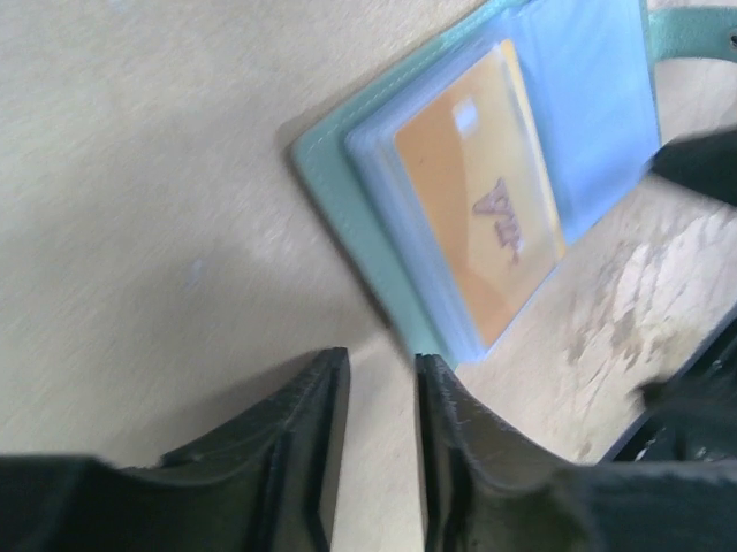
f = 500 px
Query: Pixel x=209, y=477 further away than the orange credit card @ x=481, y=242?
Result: No
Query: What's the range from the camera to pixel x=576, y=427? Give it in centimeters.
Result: 26.7
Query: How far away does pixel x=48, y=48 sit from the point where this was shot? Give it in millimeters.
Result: 96
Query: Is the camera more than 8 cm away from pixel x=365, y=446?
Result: Yes
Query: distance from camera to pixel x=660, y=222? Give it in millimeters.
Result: 257
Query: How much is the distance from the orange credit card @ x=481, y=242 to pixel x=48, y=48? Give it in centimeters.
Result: 11.6
